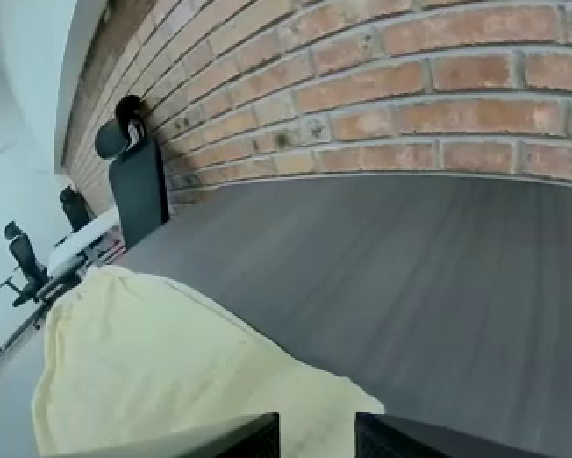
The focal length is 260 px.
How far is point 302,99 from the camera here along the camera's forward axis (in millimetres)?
479

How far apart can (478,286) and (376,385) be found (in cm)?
11.9

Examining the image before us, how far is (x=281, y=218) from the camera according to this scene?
1.404 ft

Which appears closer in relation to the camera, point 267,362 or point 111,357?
point 267,362

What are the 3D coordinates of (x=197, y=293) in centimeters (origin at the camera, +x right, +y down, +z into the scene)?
(-11.2, 7.8, 31.9)

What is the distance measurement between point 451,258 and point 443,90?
251 millimetres

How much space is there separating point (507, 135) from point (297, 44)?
357 millimetres

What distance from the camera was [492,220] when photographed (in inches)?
9.48

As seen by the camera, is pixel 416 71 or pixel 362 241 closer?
pixel 362 241

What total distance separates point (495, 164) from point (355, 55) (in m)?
0.261

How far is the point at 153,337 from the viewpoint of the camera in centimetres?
27.1

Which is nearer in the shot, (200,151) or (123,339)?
(123,339)

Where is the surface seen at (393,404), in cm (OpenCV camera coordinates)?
(6.3, 10.2, 12.5)

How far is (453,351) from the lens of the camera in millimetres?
139

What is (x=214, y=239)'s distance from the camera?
1.500ft

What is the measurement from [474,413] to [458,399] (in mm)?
13

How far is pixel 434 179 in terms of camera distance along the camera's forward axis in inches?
14.37

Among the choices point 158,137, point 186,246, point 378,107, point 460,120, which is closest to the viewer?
point 460,120

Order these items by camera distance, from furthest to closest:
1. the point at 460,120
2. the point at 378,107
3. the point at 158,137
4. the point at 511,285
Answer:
1. the point at 158,137
2. the point at 378,107
3. the point at 460,120
4. the point at 511,285

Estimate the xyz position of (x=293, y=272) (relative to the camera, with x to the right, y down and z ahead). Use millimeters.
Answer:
(8, 48, 286)

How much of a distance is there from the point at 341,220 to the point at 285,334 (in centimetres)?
18.9

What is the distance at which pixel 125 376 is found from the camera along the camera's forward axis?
0.231m

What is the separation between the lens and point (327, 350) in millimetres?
181
